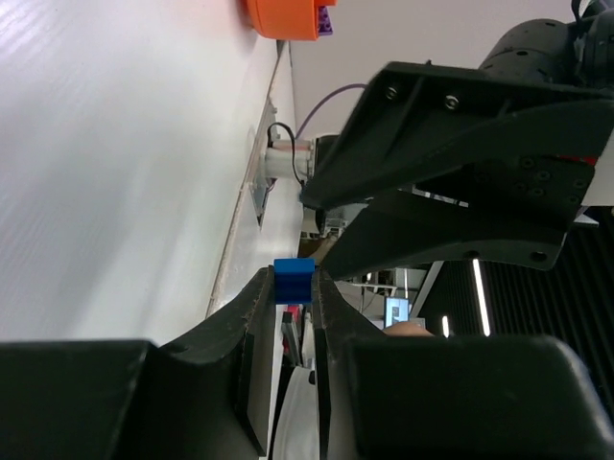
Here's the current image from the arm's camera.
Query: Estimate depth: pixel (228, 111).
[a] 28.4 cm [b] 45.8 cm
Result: b
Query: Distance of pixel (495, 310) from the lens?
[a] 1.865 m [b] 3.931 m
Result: b
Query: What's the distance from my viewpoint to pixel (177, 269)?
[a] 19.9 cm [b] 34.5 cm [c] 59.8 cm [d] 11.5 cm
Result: b
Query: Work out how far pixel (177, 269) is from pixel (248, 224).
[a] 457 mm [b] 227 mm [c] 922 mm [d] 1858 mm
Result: b
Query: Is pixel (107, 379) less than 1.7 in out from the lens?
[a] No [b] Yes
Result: b
